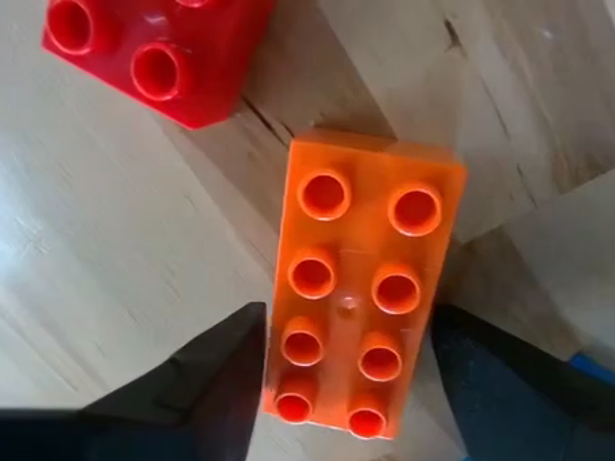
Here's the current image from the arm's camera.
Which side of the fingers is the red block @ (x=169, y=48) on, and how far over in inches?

1.4 inches to the left

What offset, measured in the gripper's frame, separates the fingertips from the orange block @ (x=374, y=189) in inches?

0.0 inches to the right, 1.5 inches up, 0.6 inches back

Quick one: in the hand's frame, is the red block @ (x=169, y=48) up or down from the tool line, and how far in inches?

2.4 inches up

